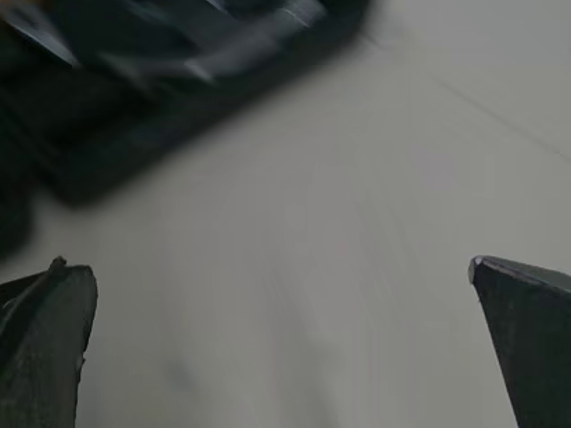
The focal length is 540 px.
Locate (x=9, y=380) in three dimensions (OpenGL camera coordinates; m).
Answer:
(-0.032, -0.019, -0.060)

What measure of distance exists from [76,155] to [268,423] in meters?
0.122

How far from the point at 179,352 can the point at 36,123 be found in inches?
4.18

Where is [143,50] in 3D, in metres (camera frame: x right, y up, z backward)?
(-0.062, 0.071, -0.234)

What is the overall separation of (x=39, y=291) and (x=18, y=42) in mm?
200

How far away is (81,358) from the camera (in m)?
0.090

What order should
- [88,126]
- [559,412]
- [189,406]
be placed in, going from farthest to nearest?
1. [88,126]
2. [189,406]
3. [559,412]

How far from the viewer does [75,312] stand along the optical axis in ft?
0.289

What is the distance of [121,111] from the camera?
0.221 m

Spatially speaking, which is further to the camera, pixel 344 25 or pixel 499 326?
pixel 344 25

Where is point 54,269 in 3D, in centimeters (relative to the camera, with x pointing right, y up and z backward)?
(-3.8, -0.9, -8.6)

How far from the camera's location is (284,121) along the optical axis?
0.231 metres

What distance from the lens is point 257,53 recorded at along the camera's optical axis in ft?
0.787

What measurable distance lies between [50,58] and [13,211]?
0.252 ft

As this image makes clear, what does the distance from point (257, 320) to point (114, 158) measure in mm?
85

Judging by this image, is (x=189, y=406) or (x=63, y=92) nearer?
(x=189, y=406)

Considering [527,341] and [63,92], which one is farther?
[63,92]

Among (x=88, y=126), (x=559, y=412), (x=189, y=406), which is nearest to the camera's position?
(x=559, y=412)

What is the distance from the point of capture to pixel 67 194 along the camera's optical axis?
198 mm

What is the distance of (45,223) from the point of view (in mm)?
193

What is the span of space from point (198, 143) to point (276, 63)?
0.052 metres

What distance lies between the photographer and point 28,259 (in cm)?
18.4

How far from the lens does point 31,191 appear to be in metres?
0.198
